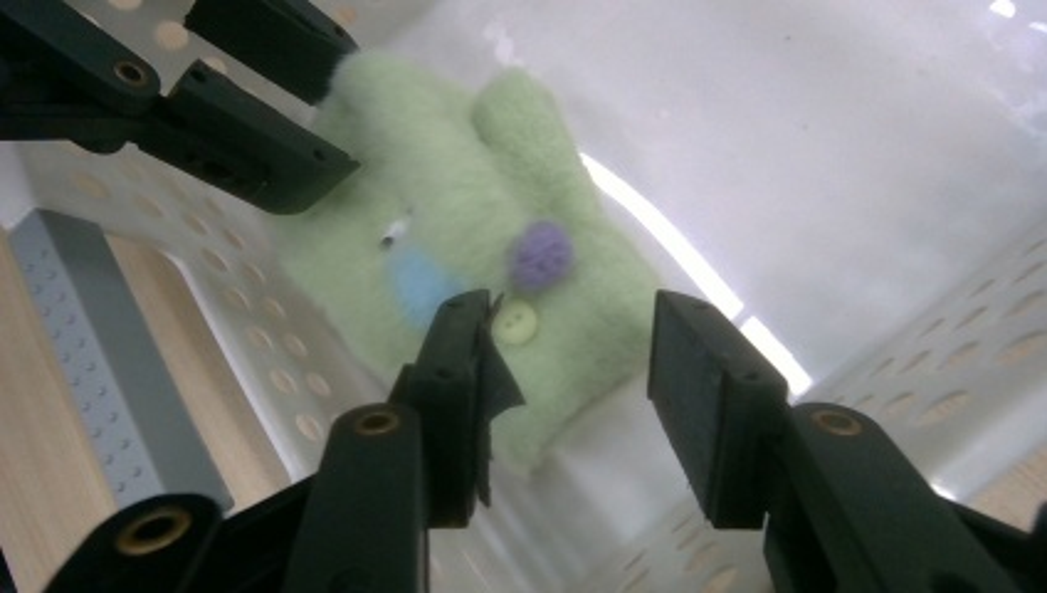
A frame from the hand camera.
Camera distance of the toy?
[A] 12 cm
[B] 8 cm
A
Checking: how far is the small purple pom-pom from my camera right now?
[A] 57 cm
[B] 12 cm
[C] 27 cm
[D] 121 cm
B
